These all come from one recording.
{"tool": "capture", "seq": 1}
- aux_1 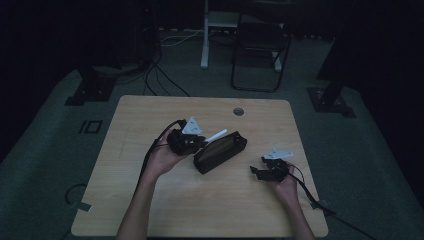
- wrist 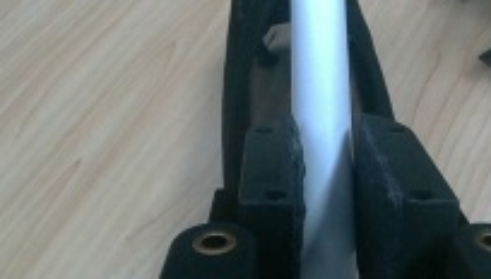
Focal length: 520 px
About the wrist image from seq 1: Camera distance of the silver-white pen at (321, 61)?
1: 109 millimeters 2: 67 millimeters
1
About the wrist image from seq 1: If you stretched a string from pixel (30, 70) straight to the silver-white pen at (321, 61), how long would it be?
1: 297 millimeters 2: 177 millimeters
1
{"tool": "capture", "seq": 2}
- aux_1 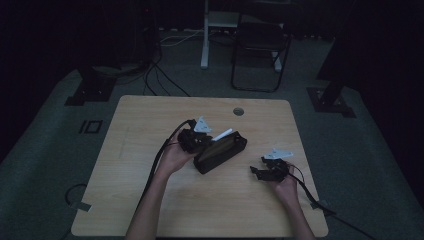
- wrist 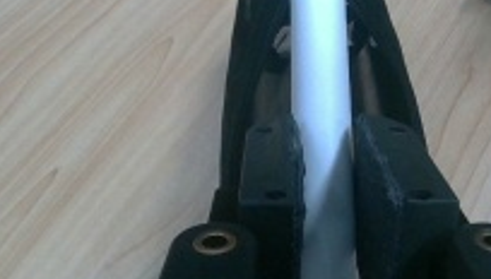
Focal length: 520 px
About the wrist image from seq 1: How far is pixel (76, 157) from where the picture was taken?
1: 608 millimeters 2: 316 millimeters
2
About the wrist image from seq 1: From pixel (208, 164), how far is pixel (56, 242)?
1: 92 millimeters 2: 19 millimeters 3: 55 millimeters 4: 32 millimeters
1
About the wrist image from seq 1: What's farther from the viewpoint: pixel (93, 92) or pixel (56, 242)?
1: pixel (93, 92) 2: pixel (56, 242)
1
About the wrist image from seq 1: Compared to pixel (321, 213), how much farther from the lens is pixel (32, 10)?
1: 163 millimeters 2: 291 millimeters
2
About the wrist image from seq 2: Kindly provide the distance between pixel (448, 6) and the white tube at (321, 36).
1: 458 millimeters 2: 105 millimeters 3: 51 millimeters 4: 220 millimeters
4
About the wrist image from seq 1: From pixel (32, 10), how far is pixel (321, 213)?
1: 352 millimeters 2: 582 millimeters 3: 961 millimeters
1
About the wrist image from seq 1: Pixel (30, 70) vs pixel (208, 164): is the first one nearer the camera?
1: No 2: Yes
1
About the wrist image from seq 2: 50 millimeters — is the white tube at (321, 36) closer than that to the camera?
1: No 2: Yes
1
